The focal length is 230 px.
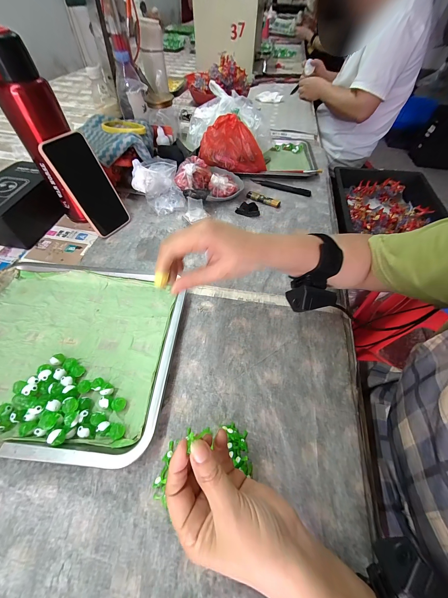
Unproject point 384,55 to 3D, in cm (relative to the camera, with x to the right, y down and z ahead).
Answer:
(50.2, -76.3, 72.7)

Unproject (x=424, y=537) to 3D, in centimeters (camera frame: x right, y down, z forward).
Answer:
(19.1, 22.8, 22.2)

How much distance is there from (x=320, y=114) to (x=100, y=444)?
1.320 m

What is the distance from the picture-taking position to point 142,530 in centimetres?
22.1

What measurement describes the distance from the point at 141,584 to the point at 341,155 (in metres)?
1.290

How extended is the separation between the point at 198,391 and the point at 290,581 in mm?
177

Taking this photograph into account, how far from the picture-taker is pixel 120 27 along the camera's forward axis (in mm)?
521

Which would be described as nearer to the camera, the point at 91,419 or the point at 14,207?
the point at 91,419

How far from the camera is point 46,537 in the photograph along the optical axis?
0.218 metres

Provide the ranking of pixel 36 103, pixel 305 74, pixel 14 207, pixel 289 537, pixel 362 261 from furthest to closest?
pixel 305 74 > pixel 14 207 > pixel 36 103 > pixel 362 261 > pixel 289 537

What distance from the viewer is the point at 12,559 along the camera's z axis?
0.209 meters

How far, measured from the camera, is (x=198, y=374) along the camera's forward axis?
1.011 ft

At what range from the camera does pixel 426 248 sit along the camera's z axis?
24.6cm

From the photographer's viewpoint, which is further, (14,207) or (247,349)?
(14,207)

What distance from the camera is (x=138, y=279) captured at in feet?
1.253

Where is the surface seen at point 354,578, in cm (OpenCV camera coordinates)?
(10.0, 21.5, 17.9)

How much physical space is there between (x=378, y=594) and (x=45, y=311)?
48.0 cm

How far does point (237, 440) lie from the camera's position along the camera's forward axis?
26.1 centimetres

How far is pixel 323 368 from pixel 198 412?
6.83 inches

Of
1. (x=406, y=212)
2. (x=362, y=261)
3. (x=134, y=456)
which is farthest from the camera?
(x=406, y=212)

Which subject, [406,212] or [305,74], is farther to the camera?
[305,74]

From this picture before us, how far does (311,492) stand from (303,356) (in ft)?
0.482

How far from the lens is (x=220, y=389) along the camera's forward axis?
298mm
